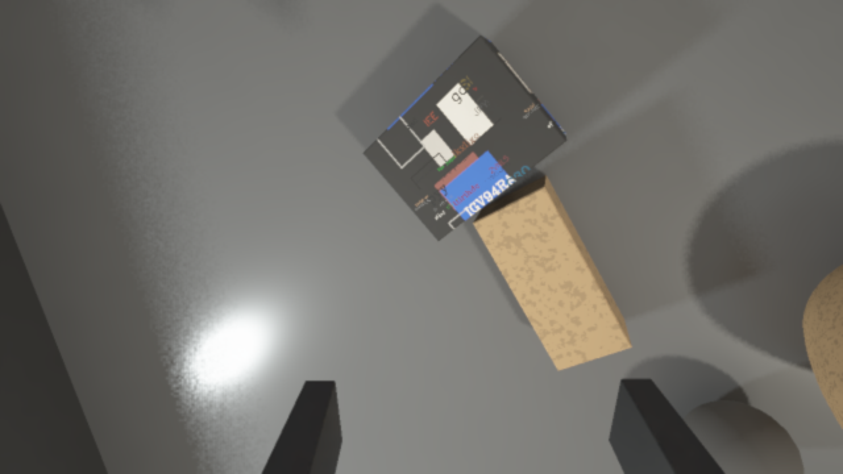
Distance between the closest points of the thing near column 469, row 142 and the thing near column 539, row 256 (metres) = 0.005
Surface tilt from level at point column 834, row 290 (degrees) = 75
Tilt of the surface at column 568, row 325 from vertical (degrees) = 90
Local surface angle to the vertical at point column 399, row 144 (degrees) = 90
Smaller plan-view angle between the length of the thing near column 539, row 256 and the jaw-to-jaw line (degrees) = 59
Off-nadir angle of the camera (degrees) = 25
